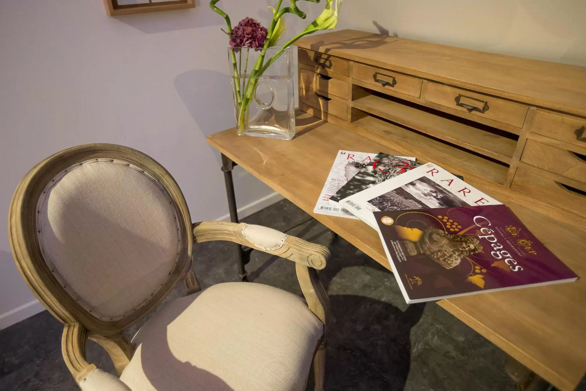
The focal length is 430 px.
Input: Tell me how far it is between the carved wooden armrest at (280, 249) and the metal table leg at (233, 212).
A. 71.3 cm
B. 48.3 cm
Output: B
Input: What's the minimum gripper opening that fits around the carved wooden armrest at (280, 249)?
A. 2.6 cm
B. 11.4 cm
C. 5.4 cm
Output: C
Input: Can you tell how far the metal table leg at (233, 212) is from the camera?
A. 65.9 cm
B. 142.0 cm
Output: B
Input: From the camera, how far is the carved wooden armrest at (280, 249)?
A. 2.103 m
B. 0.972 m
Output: B
